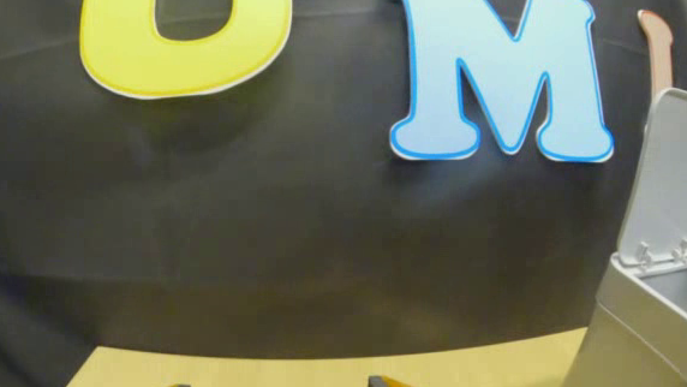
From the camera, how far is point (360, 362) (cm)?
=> I'd estimate 57.7cm.
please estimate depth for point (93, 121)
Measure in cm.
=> Somewhere near 43.3cm.
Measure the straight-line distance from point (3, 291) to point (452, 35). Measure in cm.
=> It's about 86.6cm.
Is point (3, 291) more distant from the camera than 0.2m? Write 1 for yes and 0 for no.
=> 1
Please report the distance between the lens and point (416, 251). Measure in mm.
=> Its depth is about 536mm.
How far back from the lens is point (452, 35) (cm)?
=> Its depth is about 47.3cm.
